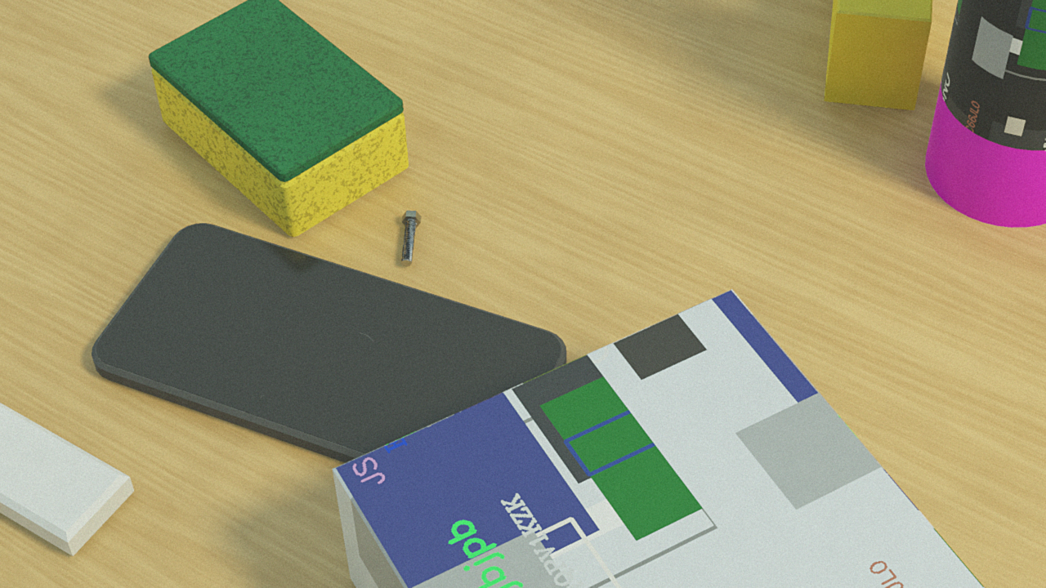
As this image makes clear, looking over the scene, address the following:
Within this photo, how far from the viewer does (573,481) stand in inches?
20.97

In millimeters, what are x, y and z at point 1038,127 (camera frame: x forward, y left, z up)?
(639, -180, 58)

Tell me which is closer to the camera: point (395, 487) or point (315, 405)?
point (395, 487)

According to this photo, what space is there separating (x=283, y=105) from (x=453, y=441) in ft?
0.614

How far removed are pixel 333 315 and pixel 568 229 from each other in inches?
3.80

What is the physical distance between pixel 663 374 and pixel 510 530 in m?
0.073

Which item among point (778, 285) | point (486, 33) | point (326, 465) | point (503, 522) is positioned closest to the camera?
point (503, 522)

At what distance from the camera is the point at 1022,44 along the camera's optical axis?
61.5 cm

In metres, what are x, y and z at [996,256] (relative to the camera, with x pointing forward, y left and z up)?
(0.669, -0.173, 0.014)

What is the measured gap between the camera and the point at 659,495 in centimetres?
52.9

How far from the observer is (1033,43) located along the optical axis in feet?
2.010

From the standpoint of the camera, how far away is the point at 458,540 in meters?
0.520

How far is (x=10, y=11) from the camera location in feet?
2.523

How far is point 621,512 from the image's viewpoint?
1.723 ft

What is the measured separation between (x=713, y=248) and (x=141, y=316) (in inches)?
8.18

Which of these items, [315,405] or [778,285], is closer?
[315,405]

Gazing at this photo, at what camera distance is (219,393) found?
2.045 ft
